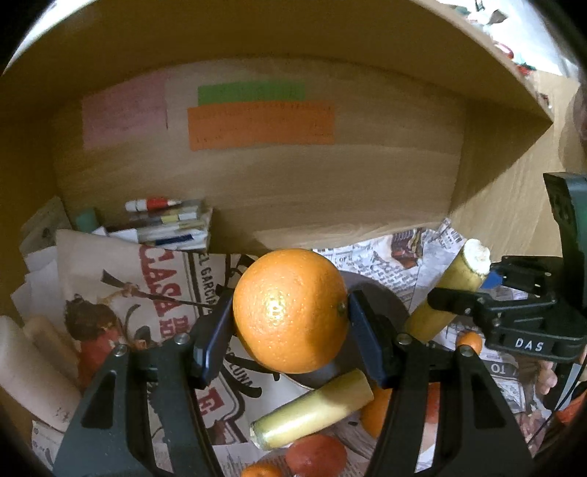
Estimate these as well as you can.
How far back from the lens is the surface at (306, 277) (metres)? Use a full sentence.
The scene depth at the surface at (306, 277) is 0.098 metres.
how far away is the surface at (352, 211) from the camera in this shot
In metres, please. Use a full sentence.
The distance from the camera to the surface at (352, 211) comes out to 0.383 metres.
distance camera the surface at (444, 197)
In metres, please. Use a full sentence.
From the look of it, the surface at (444, 197) is 0.421 metres from the camera.
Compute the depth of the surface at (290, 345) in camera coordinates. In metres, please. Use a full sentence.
From the look of it, the surface at (290, 345) is 0.086 metres from the camera.
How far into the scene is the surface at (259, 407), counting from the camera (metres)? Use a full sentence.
The camera is separated from the surface at (259, 407) by 0.179 metres.
